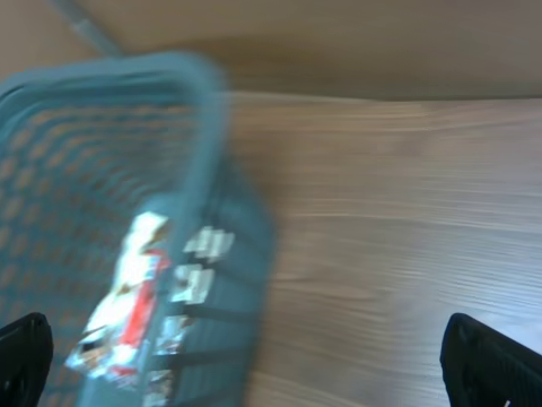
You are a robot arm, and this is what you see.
What distance is the spot at (438,214) from the camera at? Tell me briefly.
Looks like 17.5 inches.

Need to know the nearer one: the spot at (417,117) or the spot at (177,100). Tell me briefly.
It looks like the spot at (177,100) is nearer.

How far from the spot at (259,33) is the spot at (309,204)? Tell me briefly.
Around 9.0 inches.

depth from camera for the spot at (259,33)
Tell me briefly.
That's 18.1 inches.

If I'm looking through this camera, how far away is the spot at (282,205)? Tell me briefly.
Close to 20.2 inches.

